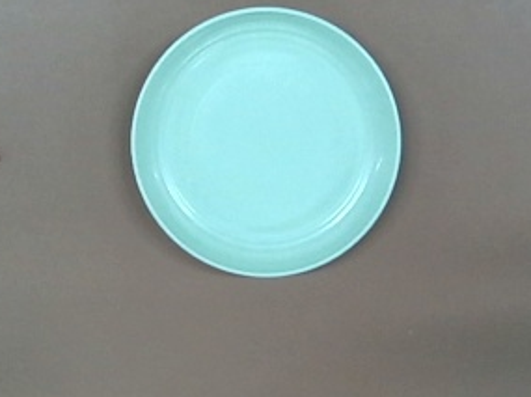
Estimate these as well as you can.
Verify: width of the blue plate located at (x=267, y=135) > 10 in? No.
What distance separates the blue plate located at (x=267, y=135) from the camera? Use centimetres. About 55.1 cm.
